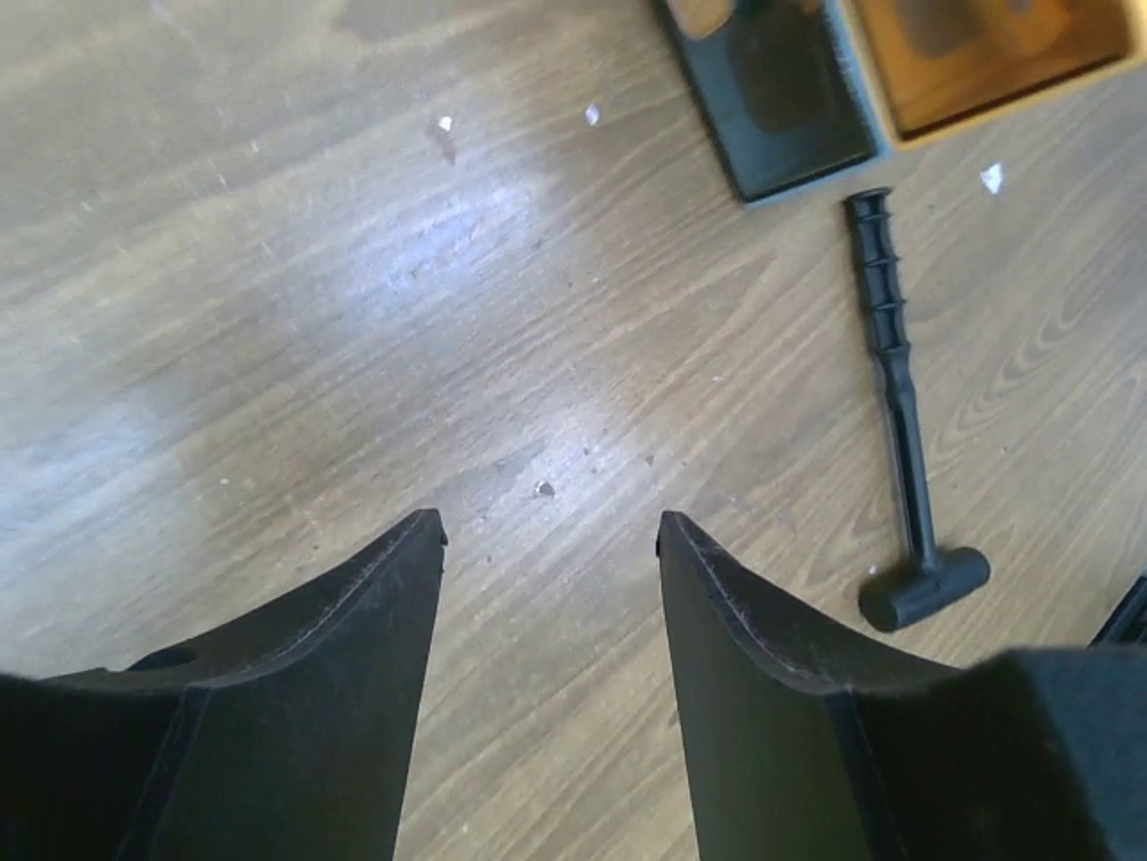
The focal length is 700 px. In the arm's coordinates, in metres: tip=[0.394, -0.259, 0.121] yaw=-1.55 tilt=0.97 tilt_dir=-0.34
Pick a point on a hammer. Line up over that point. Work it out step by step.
Hammer: pixel (925, 583)
Spot straight below the gripper: (426, 496)
Error right in the image ≈ 0.233 m
Error up in the image ≈ -0.050 m
Image right, in the arm's axes = (cos(yaw), sin(yaw)) = (cos(-1.55), sin(-1.55)) = (0.021, -1.000)
Image up, in the arm's axes = (-sin(yaw), cos(yaw)) = (1.000, 0.021)
Move = error right · image right + error up · image up = 0.233 · (0.021, -1.000) + (-0.050) · (1.000, 0.021) = (-0.045, -0.234) m
New position = tip + move = (0.394, -0.259) + (-0.045, -0.234) = (0.349, -0.493) m
Length of the move = √((-0.045)² + (-0.234)²) = 0.238 m
Lined up before the move (within 0.02 m)? 0.238 ≥ 0.02, so no
